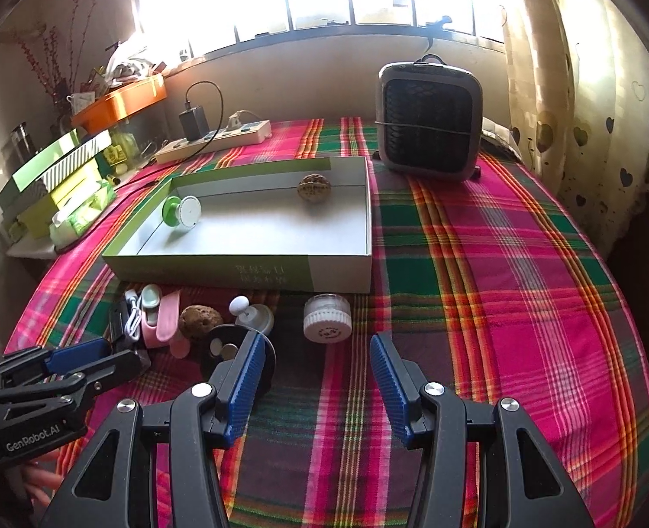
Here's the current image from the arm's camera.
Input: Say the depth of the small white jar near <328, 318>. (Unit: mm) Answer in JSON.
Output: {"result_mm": 136}
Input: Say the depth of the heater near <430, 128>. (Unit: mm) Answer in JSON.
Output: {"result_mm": 231}
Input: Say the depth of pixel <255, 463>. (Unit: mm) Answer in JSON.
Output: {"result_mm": 105}
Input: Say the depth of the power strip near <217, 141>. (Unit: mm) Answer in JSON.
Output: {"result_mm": 431}
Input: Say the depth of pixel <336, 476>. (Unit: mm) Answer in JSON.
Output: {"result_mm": 99}
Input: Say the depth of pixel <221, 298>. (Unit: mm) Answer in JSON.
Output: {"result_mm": 186}
